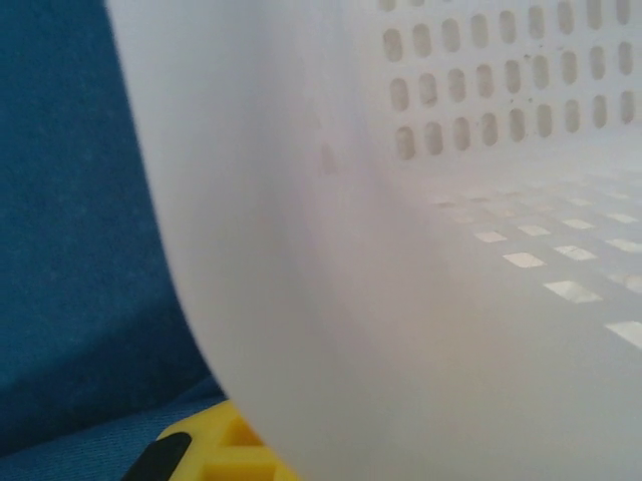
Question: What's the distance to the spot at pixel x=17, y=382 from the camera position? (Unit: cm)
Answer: The camera is 14.2 centimeters from the spot at pixel x=17, y=382.

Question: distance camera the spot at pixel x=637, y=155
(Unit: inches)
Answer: I'd say 5.8 inches.

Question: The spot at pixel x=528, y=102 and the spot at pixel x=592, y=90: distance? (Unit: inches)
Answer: ~0.9 inches

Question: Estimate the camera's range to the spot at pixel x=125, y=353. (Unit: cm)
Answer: Around 14.2 centimeters.

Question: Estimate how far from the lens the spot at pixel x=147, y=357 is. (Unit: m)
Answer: Approximately 0.143 meters.

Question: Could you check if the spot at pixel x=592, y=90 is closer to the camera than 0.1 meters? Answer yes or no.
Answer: no

